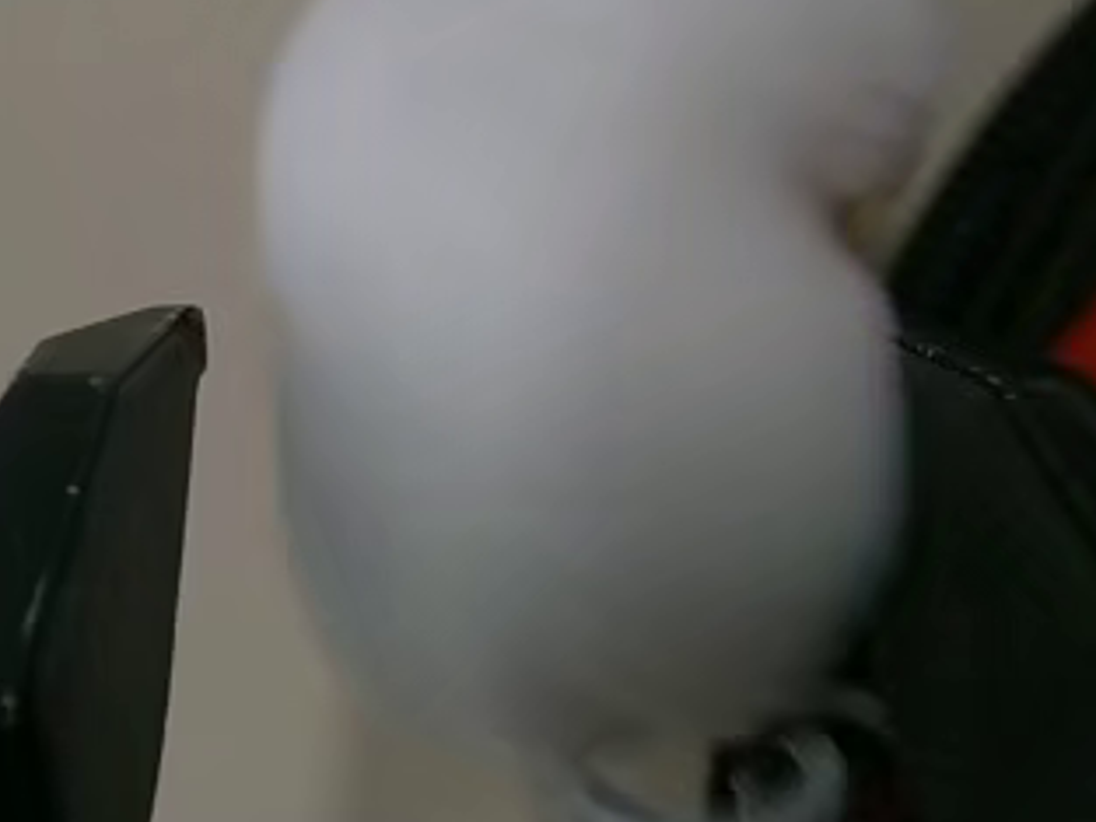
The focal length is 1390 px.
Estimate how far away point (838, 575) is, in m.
0.081
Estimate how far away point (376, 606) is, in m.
0.084
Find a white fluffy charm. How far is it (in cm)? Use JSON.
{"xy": [583, 124], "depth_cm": 8.2}
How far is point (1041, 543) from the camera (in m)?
0.070
